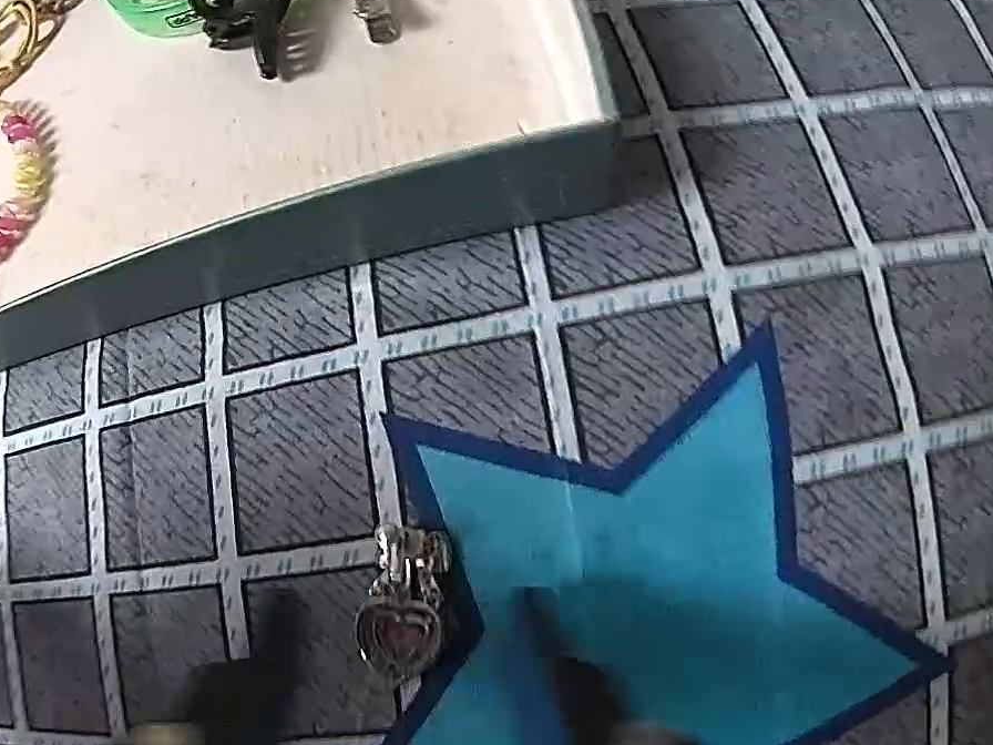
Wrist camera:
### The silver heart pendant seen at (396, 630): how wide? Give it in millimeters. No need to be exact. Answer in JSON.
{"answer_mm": 19}

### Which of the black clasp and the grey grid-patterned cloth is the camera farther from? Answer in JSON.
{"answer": "black clasp"}

